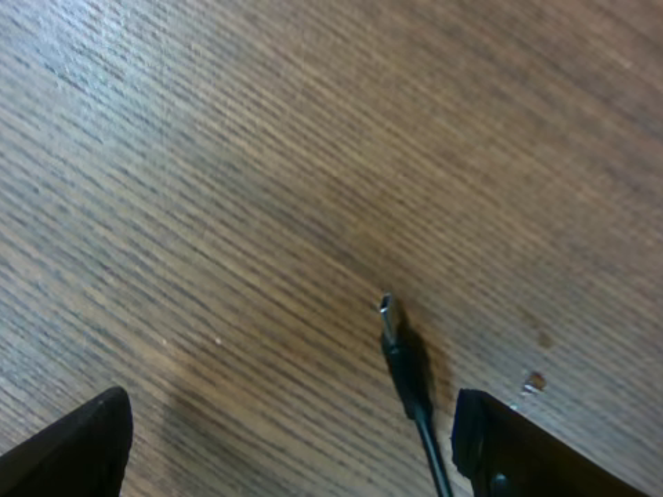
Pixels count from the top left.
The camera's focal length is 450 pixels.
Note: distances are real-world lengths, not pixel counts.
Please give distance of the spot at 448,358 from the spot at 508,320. Roughly 0.016 m.
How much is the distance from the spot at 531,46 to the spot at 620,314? Roughly 0.064 m.
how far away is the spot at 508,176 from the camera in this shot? Roughly 0.104 m.
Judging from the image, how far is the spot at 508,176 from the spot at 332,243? Roughly 0.043 m.
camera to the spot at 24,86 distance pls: Roughly 0.100 m.
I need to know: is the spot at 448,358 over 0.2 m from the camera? No.
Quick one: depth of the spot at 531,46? Roughly 0.102 m.
